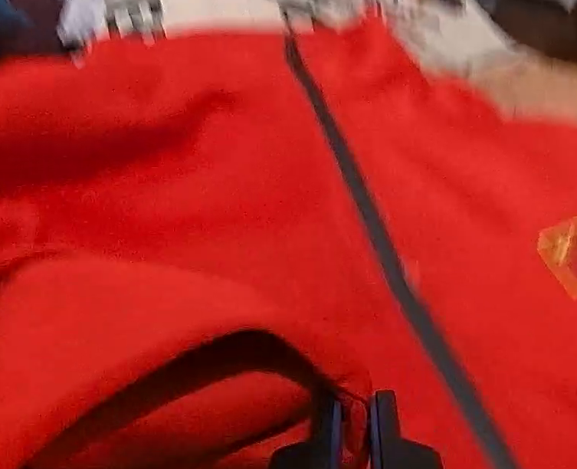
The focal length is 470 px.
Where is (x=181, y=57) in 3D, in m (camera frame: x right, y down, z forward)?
(-0.062, -0.100, 0.249)

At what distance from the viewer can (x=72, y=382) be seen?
0.10m

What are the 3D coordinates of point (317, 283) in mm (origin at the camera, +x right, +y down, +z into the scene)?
(12, 21, 200)

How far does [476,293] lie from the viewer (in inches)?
7.89

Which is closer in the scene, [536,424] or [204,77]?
[536,424]

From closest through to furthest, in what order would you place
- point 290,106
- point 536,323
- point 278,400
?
point 278,400 < point 536,323 < point 290,106

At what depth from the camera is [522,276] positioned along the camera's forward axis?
0.21 metres

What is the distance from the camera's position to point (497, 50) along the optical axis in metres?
0.44

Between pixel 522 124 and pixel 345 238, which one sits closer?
pixel 345 238

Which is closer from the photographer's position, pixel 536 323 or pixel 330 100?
pixel 536 323

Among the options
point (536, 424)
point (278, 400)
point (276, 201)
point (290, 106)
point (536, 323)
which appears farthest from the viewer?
point (290, 106)

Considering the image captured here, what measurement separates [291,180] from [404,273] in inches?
2.78

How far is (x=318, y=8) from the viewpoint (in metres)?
0.36

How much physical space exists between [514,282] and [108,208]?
0.639 feet

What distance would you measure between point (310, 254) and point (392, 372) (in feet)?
0.21

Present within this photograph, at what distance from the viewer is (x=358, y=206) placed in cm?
22.5

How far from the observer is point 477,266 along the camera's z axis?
21.0 cm

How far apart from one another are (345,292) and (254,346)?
8.9 cm

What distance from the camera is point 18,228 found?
0.19 m

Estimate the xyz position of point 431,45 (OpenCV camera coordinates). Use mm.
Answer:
(129, -184, 411)

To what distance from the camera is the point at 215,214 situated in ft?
0.71

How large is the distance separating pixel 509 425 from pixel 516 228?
0.11 meters

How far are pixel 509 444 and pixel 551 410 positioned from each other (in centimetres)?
2.5
